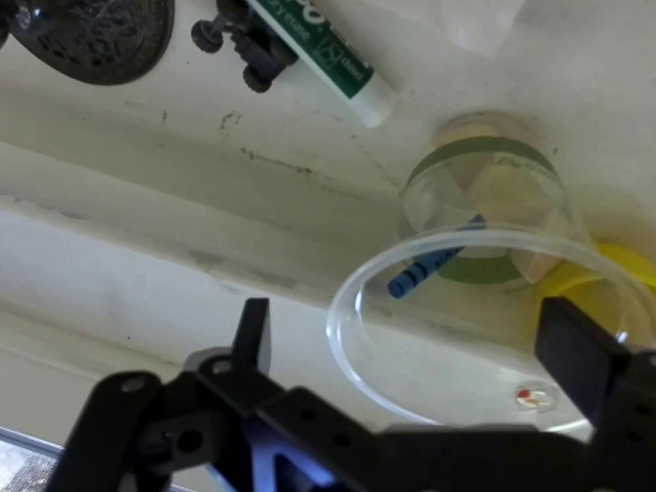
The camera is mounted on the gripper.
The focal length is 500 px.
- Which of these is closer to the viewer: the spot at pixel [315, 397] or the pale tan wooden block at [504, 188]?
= spot at pixel [315, 397]
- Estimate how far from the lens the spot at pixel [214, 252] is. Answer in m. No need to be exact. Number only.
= 0.22
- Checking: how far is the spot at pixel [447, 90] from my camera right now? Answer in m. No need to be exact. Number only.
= 0.21
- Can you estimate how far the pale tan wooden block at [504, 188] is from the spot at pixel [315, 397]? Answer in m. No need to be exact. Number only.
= 0.13
